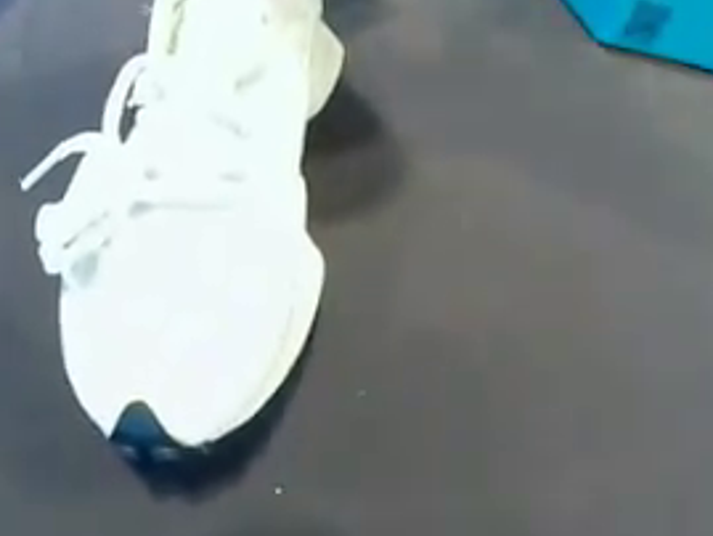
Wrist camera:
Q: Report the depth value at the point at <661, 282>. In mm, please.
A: roughly 318mm
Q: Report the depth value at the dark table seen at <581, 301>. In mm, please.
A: roughly 300mm
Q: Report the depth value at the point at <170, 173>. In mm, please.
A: roughly 191mm
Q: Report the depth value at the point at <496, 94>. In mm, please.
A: roughly 382mm
